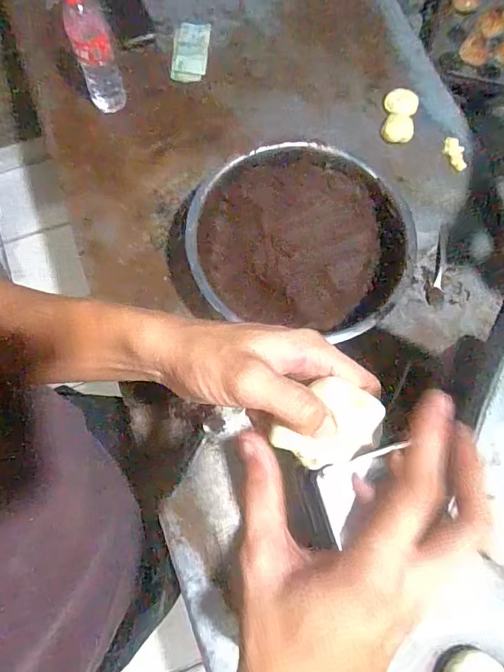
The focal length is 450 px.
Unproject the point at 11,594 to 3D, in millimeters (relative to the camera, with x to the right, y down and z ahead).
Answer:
(-143, 154, 266)

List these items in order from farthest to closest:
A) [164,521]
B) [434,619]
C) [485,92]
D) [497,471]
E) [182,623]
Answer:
[485,92], [182,623], [164,521], [497,471], [434,619]

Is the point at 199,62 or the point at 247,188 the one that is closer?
the point at 247,188

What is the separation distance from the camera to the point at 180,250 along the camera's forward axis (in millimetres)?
764

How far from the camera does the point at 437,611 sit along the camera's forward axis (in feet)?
1.293

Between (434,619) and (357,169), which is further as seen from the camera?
(357,169)

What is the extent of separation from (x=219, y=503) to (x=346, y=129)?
2.676 feet

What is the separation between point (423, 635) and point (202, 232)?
1.964ft

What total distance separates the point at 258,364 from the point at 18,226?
1.670 metres

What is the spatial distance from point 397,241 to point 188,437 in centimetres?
47.0

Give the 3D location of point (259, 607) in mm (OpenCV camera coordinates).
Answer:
(4, 134, 221)

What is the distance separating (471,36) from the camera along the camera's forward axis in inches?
63.31

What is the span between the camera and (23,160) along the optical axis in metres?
1.590

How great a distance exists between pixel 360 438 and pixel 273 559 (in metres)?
0.079

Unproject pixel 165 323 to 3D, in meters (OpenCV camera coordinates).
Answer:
(-0.056, -0.008, 0.285)

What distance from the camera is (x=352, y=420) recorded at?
25.5 centimetres

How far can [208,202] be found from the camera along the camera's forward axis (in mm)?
736

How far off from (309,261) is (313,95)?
0.464 meters

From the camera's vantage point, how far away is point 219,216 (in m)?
0.733

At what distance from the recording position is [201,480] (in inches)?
27.95

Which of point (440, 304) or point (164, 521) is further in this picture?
point (440, 304)

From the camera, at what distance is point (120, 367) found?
314 mm

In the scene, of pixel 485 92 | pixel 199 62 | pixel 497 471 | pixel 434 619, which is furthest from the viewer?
pixel 485 92
